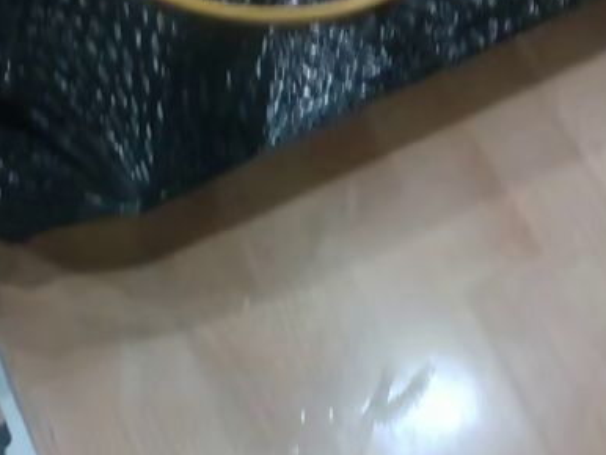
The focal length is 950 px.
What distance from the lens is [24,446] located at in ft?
1.488

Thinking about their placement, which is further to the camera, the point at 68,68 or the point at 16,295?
the point at 16,295

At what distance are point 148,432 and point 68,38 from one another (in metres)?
0.187

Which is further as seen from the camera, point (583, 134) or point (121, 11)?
point (583, 134)

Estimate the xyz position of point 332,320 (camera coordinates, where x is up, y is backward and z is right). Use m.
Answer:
(-0.046, -0.472, 0.014)

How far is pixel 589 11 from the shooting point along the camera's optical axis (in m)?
0.516

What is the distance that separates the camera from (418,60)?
16.55 inches

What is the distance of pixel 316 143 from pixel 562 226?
0.131 metres

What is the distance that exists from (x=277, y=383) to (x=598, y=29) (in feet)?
0.828

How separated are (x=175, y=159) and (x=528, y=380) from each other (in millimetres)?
201

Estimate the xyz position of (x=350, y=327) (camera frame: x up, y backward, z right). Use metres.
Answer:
(-0.049, -0.471, 0.024)

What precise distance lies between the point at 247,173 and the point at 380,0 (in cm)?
11.8

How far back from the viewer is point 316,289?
1.563 ft

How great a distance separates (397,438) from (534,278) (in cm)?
10.5

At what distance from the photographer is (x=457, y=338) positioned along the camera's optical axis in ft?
1.539

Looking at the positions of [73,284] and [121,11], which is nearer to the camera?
[121,11]

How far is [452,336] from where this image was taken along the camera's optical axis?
0.469 meters

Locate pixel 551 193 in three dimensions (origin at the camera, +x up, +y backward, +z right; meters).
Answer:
(0.017, -0.489, 0.126)

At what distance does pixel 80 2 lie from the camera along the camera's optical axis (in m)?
0.424

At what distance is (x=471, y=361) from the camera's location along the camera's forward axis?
466mm

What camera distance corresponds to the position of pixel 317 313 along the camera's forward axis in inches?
18.63
